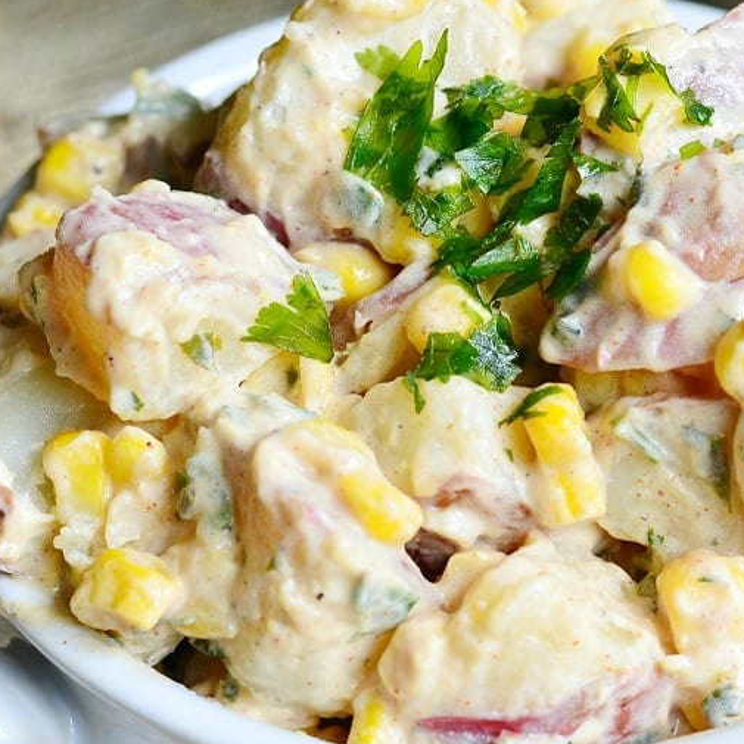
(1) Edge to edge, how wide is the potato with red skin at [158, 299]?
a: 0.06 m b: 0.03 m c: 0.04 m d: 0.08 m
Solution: b
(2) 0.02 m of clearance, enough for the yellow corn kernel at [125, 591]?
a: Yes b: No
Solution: a
